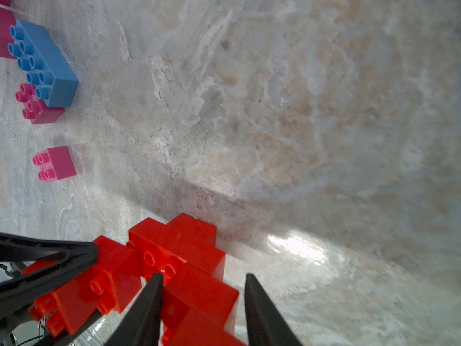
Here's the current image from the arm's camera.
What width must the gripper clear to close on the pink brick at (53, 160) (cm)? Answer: That'd be about 3.4 cm.
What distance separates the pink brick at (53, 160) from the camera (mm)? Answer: The pink brick at (53, 160) sits about 198 mm away.
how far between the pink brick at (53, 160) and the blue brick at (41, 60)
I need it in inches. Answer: Straight line: 3.4 in.
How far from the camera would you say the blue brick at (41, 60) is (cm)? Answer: The depth is 16.2 cm.
